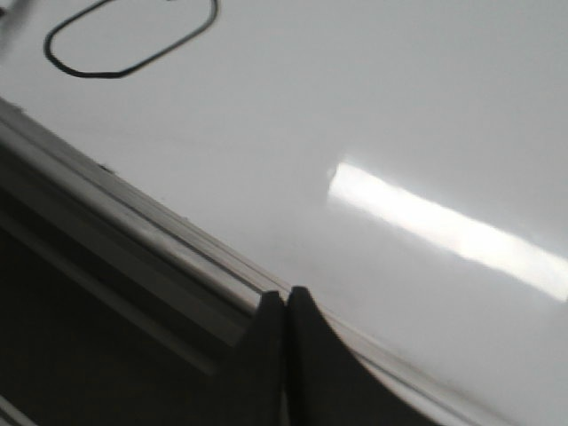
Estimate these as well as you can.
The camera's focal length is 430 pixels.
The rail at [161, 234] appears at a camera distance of 0.210 metres.
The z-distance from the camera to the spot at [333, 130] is 0.234 metres.
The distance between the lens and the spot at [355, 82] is 0.244 metres.
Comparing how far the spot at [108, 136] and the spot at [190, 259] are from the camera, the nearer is the spot at [190, 259].
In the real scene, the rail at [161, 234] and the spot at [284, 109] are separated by 0.094 metres, point to point.
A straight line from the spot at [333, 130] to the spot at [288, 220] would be 0.056 metres long.
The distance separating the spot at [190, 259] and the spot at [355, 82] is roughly 0.132 metres.
